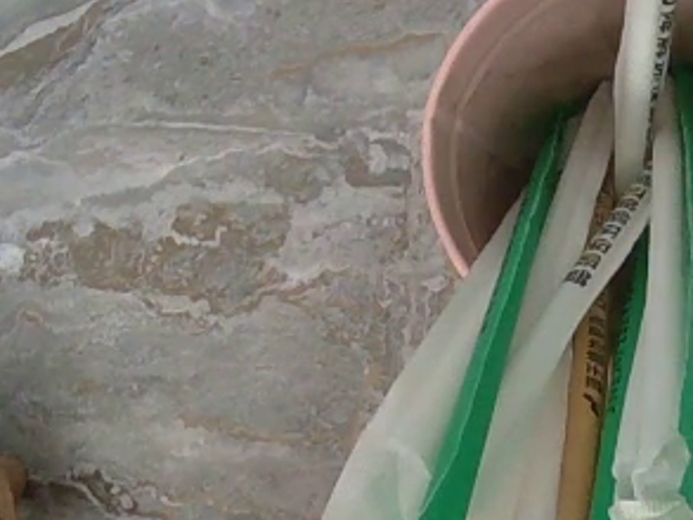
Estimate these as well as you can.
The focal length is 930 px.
Query: Could you tell me how far apart the surface at (192, 497) and the surface at (374, 74) really are?
Result: 0.176 m.
Query: From the camera, how far is the surface at (244, 27)?
Result: 0.369 m.
Query: Between the surface at (247, 221) and the surface at (133, 504), what's the distance?
Result: 0.122 m.
Query: Estimate the distance that separates the surface at (263, 336) and the surface at (315, 154).
Result: 0.071 m.
Query: Work out how far the surface at (315, 154) is from the camera's viewpoint.
Result: 0.353 m.
Query: Are the camera and the surface at (133, 504) separated by more than 0.2 m? Yes or no?
Result: Yes.
Query: What depth does the camera see the surface at (263, 336) at?
Result: 0.357 m.
